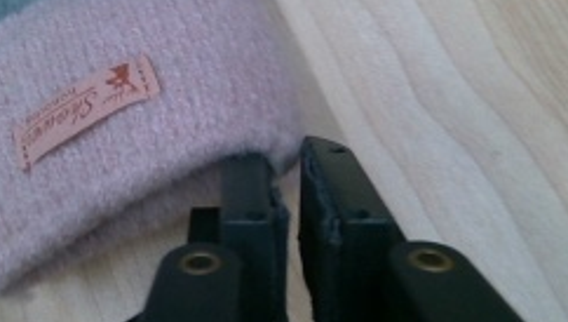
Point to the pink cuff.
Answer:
[97, 153]

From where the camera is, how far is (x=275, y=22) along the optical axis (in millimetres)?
143

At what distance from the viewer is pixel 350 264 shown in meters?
0.075

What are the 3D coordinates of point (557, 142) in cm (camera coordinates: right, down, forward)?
(7.3, -0.5, 14.3)

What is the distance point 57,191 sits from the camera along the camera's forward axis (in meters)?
0.113

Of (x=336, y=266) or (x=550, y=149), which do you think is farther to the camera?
(x=550, y=149)

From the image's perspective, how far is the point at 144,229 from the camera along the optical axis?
124 millimetres

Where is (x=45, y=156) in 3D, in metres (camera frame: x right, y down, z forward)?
(-0.056, -0.001, 0.115)

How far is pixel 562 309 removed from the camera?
0.135 metres

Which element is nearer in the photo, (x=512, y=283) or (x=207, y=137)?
(x=207, y=137)

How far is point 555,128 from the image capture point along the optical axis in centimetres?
14.3

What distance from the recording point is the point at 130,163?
111 millimetres

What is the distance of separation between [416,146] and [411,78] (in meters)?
0.019

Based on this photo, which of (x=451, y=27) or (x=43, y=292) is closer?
(x=43, y=292)

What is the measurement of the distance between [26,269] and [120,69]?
0.052 m

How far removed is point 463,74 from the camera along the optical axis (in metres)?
0.144

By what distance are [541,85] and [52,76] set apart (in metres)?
0.130

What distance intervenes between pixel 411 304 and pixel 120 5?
4.06 inches
